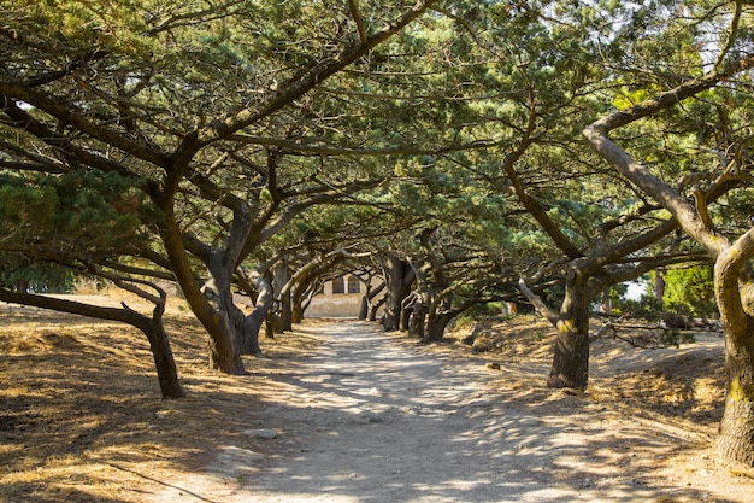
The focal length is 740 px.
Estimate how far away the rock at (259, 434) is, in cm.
765.6
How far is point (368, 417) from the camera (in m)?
9.02
